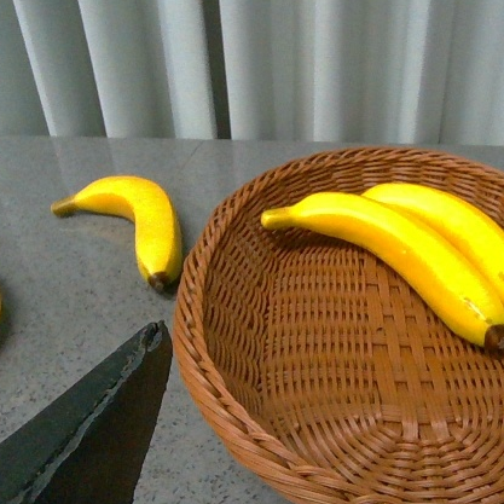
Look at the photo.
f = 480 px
How big is the sideways gap from the hand to the yellow banana at (464, 224), and which way, in cm? No need to be exact. Just the number. Count left as positive.
Answer:
-10
What's the fingertip-to-target distance if the target is the wicker basket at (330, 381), in cm? No need to be exact. Just the number.
Answer:
19
how far is the yellow banana at (464, 224) in front of gripper along the direction its pointing
(Unit: cm) No need to be exact. Just the number.
Answer:
23
